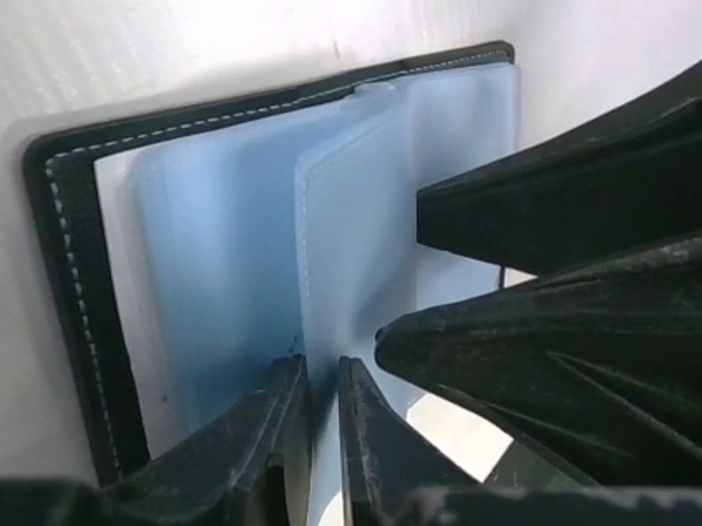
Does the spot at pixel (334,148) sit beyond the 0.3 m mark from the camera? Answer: No
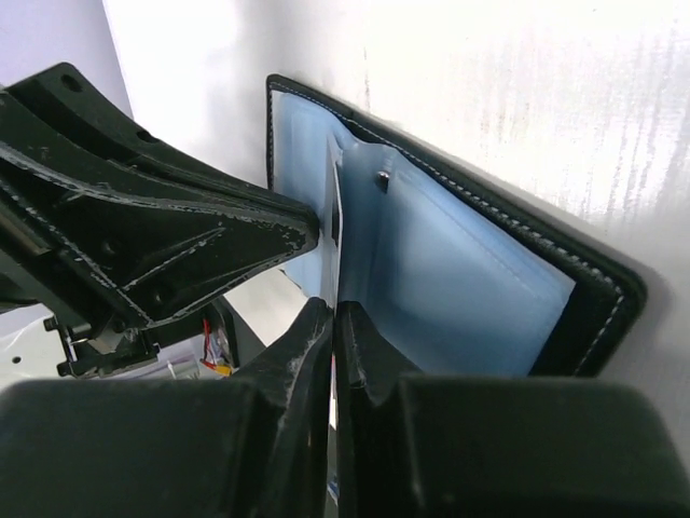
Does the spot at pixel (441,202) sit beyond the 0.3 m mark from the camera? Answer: No
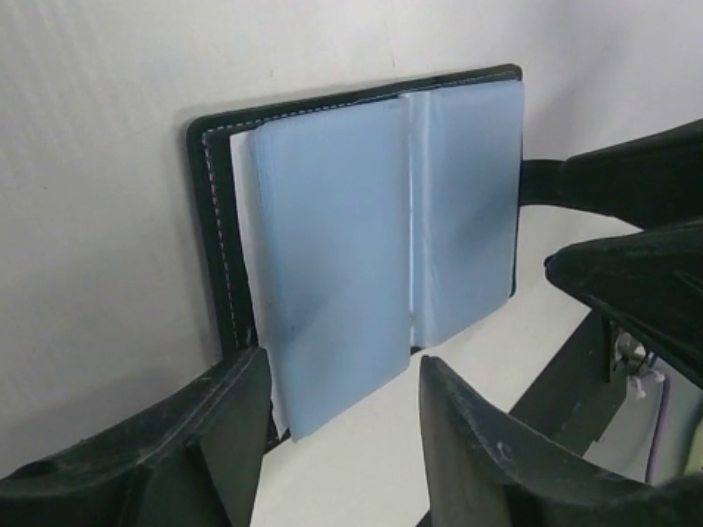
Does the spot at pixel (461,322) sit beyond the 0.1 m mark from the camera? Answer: Yes
